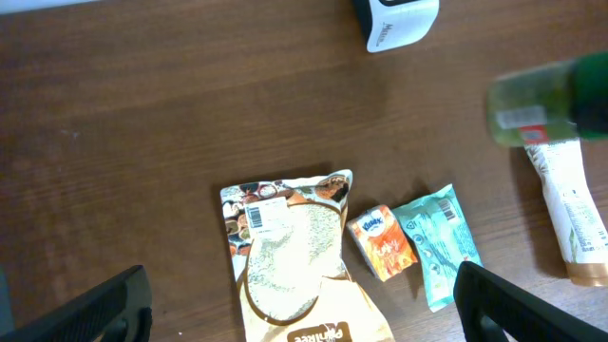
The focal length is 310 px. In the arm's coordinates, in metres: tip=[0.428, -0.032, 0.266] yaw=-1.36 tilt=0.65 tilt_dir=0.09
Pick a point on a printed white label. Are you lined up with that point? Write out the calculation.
Printed white label: at (267, 212)
Where the gripper would land if lowered vertically: (281, 245)
Offset right in the image ≈ -0.018 m
Offset up in the image ≈ 0.038 m
Image right, in the arm's axes = (cos(yaw), sin(yaw)) = (cos(-1.36), sin(-1.36)) = (0.209, -0.978)
Image up, in the arm's axes = (-sin(yaw), cos(yaw)) = (0.978, 0.209)
Move = offset right · image right + offset up · image up = -0.018 · (0.209, -0.978) + 0.038 · (0.978, 0.209) = (0.033, 0.026) m
New position = tip + move = (0.428, -0.032) + (0.033, 0.026) = (0.461, -0.006) m
Length of the move = √(0.033² + 0.026²) = 0.042 m
Lined up (within 0.02 m)? 0.042 ≥ 0.02, so no
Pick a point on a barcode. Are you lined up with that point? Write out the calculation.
Barcode: at (444, 203)
Where the gripper would land if lowered vertically: (281, 245)
Offset right in the image ≈ 0.189 m
Offset up in the image ≈ 0.050 m
Image right, in the arm's axes = (cos(yaw), sin(yaw)) = (cos(-1.36), sin(-1.36)) = (0.209, -0.978)
Image up, in the arm's axes = (-sin(yaw), cos(yaw)) = (0.978, 0.209)
Move = offset right · image right + offset up · image up = 0.189 · (0.209, -0.978) + 0.050 · (0.978, 0.209) = (0.088, -0.174) m
New position = tip + move = (0.428, -0.032) + (0.088, -0.174) = (0.516, -0.206) m
Length of the move = √(0.088² + (-0.174)²) = 0.195 m
Lined up (within 0.02 m)? 0.195 ≥ 0.02, so no
